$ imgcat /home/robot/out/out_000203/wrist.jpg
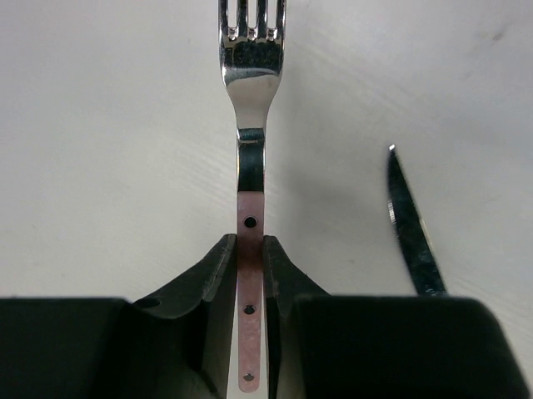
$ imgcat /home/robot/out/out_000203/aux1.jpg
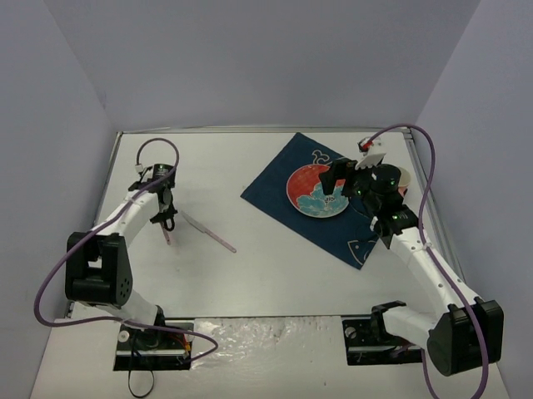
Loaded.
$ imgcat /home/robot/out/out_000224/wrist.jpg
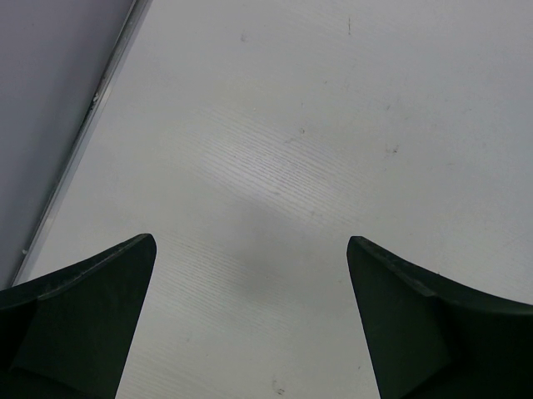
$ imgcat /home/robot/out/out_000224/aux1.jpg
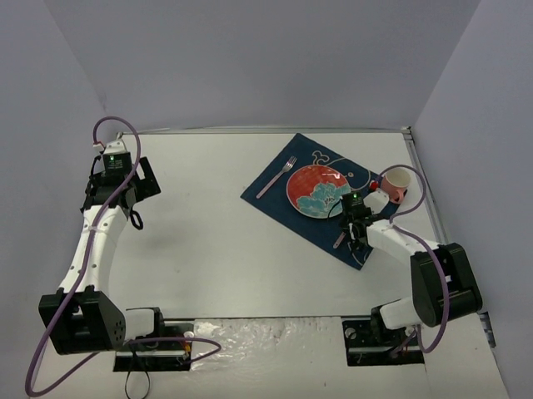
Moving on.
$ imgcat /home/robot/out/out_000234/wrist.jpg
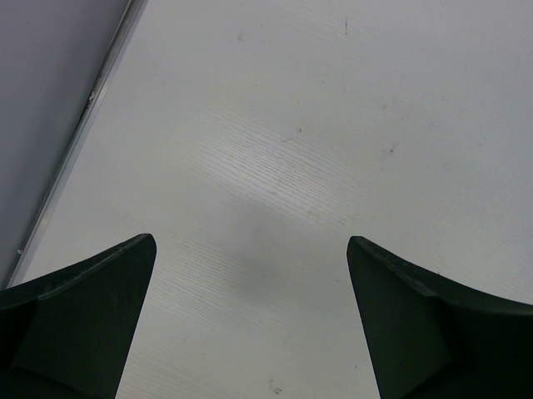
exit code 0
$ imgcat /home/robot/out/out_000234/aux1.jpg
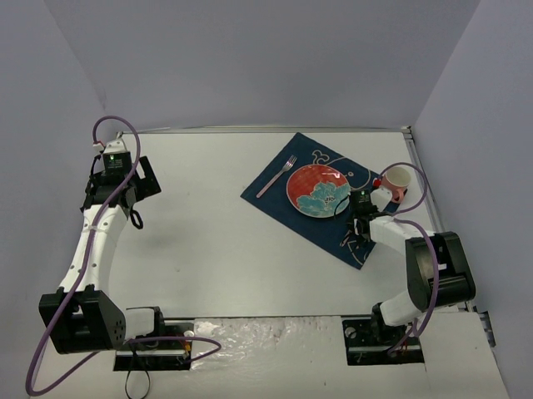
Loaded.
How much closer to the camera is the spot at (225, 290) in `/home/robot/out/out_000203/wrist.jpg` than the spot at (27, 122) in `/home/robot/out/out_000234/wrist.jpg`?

188 millimeters

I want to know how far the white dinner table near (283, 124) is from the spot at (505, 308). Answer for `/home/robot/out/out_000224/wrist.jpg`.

~283 millimeters

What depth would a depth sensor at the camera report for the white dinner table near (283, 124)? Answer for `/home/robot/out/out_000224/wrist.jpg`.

~327 millimeters

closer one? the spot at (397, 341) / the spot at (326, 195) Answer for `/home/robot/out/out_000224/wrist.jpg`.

the spot at (397, 341)

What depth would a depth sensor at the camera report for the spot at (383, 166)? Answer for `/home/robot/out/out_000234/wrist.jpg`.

~329 millimeters

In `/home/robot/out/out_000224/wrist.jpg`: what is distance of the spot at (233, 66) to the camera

~325 millimeters

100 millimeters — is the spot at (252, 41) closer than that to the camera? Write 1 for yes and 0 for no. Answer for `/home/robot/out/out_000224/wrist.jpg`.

0

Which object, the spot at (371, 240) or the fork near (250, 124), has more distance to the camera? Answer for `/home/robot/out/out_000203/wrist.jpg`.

the spot at (371, 240)

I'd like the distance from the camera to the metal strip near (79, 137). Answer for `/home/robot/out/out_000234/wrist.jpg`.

~328 millimeters

